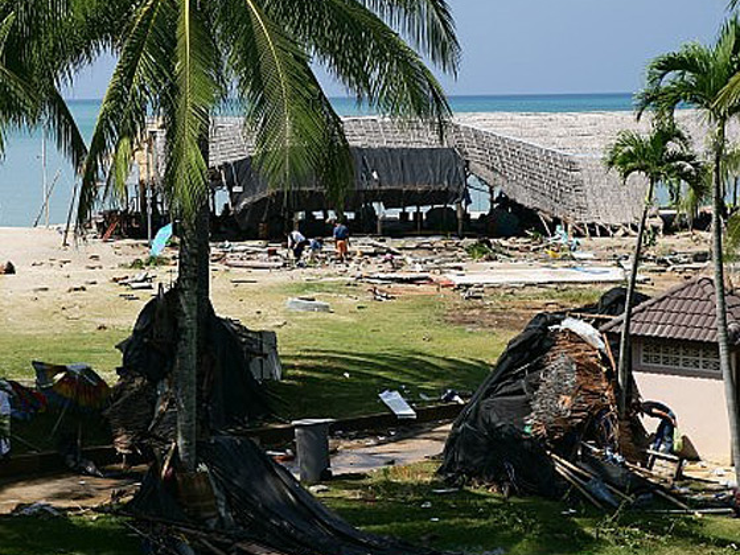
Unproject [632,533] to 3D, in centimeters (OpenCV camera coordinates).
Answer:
(270, 263, 1500)

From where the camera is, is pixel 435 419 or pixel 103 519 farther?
pixel 435 419

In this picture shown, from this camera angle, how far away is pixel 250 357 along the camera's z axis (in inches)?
859

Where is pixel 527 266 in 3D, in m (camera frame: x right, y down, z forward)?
(4.39, -0.31, 40.60)

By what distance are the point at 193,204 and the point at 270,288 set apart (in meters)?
21.7

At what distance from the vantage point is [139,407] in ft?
60.5

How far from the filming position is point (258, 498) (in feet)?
45.6

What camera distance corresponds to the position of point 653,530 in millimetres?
15234

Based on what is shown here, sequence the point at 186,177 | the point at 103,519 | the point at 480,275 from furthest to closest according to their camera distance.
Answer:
the point at 480,275 → the point at 103,519 → the point at 186,177

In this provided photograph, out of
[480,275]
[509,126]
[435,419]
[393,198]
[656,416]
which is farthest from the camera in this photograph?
[509,126]

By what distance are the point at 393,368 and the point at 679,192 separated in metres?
8.32

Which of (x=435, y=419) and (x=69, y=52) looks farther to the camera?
(x=435, y=419)

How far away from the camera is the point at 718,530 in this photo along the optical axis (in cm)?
1543

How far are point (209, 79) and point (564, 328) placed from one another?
614 cm

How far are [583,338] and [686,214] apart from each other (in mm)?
2318

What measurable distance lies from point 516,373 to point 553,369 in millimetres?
777

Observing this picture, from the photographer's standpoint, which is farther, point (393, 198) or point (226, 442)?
point (393, 198)

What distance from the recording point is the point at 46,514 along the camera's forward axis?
49.9ft

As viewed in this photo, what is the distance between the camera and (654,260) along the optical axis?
42850mm

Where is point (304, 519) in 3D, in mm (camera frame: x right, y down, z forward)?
(-623, 2309, 13849)

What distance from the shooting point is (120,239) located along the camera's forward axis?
45590 millimetres

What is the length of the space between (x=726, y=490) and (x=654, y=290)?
62.9 ft

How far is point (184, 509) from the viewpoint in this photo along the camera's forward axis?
544 inches
